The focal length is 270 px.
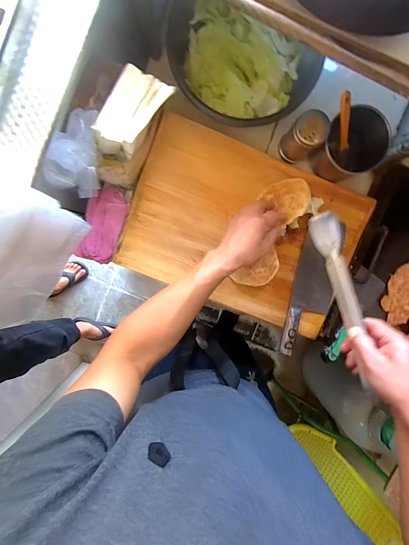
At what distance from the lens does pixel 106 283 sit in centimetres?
143.2

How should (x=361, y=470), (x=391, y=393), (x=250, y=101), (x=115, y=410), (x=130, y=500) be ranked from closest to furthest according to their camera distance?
1. (x=130, y=500)
2. (x=115, y=410)
3. (x=391, y=393)
4. (x=250, y=101)
5. (x=361, y=470)

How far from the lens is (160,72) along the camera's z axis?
556 millimetres

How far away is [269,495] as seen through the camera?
25.3cm

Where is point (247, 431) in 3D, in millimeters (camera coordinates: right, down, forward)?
(58, 213, 356)

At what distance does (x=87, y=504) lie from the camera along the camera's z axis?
0.629 feet

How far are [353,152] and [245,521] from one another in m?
0.669

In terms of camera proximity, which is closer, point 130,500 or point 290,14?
point 130,500

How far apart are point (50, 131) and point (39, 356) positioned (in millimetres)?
816

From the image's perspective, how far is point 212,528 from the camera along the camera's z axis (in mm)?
194

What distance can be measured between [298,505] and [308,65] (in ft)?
2.274

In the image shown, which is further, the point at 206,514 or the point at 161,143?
the point at 161,143

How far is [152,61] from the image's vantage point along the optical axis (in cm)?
55.5

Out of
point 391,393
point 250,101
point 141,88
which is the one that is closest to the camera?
point 391,393

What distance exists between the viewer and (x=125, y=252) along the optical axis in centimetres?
57.3

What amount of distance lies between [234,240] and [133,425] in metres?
0.305

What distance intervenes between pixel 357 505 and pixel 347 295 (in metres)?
1.192

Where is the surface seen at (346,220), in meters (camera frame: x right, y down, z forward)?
(0.317, -0.115, 0.594)

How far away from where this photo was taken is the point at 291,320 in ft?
1.929

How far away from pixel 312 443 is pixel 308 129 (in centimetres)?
121.4

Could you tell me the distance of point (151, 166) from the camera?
1.801 feet

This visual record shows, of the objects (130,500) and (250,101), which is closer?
(130,500)

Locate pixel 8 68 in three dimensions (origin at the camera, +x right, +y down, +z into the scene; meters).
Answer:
(-0.255, -0.266, 0.345)
